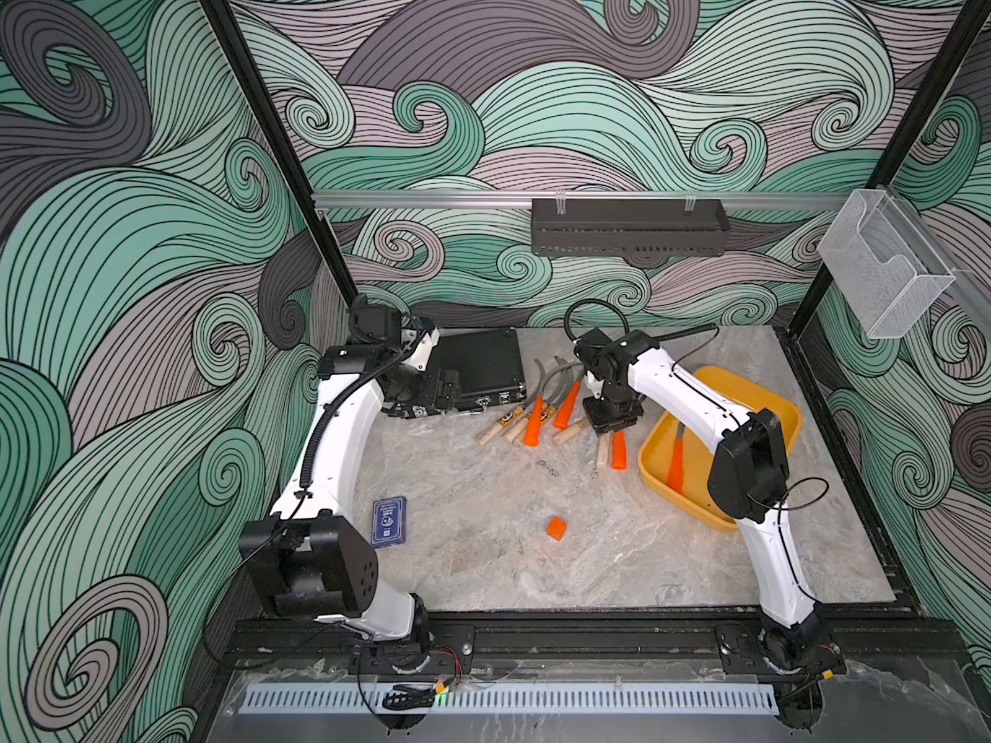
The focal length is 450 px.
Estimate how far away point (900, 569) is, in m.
0.880
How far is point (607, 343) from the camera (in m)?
0.771
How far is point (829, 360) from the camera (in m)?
1.132
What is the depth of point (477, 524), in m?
0.893
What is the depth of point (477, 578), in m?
0.827
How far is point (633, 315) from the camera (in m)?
1.249
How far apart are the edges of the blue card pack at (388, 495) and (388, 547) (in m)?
0.100
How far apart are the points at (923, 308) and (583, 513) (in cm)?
72.0
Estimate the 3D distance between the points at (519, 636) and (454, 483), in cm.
32.0
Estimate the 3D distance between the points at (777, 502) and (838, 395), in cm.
64.7
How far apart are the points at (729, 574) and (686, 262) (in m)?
0.708
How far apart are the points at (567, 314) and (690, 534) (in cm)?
49.0
